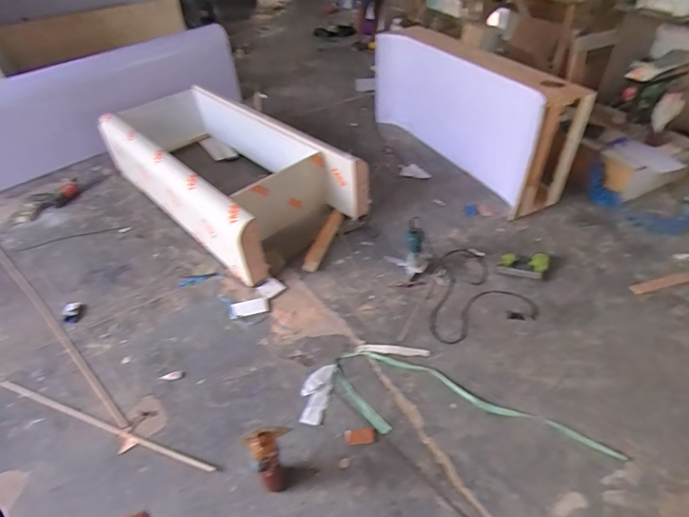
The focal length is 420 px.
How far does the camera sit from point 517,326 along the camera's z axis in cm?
180.9

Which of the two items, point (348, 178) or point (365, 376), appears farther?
point (348, 178)

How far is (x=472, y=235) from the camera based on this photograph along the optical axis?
227.0 centimetres

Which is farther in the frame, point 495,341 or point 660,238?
point 660,238

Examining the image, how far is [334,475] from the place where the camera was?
1.42 meters

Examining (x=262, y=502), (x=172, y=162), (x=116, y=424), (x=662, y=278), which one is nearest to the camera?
(x=262, y=502)

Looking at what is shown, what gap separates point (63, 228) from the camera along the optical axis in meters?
2.43

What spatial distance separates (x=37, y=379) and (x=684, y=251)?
117.56 inches

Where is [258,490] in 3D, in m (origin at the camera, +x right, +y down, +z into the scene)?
(-0.286, 0.771, 1.397)

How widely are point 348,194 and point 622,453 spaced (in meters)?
1.64

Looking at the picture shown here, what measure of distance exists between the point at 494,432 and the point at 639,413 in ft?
1.71

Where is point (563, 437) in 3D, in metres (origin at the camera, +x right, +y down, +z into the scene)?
(0.734, 0.599, 1.410)

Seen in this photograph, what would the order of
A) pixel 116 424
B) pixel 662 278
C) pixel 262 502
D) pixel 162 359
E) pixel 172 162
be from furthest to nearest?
pixel 172 162
pixel 662 278
pixel 162 359
pixel 116 424
pixel 262 502

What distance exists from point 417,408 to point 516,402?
360 millimetres

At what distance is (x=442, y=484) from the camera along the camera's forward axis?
4.500 feet

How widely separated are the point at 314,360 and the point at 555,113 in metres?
1.66

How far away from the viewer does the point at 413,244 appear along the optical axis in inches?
77.72

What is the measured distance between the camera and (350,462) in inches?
57.10

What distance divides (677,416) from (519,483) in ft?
2.10

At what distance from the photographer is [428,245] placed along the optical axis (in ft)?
7.12

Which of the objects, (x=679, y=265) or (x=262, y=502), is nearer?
(x=262, y=502)

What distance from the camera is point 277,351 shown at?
1.78 metres

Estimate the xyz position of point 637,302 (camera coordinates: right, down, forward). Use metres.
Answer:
(1.294, 0.194, 1.860)
